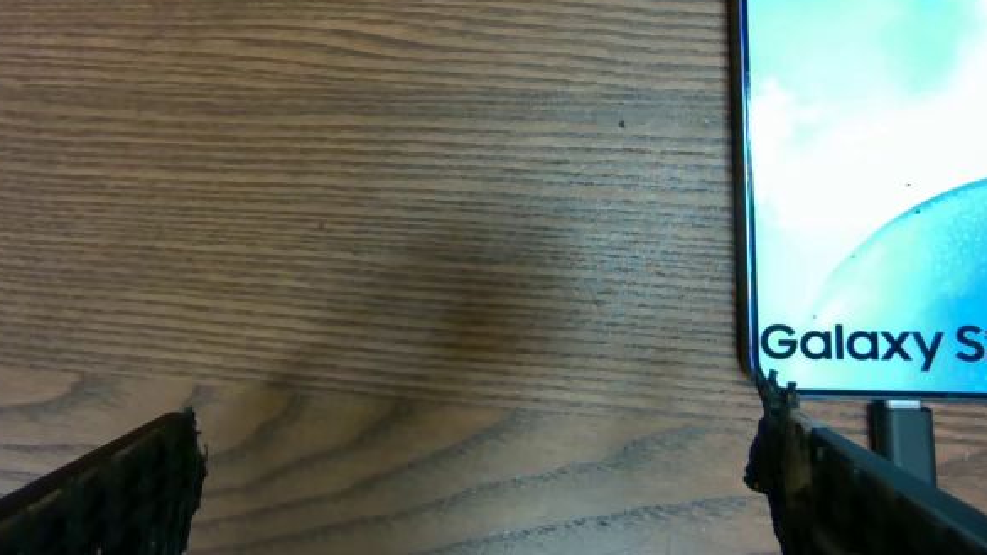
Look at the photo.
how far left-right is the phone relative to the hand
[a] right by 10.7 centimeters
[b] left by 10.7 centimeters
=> a
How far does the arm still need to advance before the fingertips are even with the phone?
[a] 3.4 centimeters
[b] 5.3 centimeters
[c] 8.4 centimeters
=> c
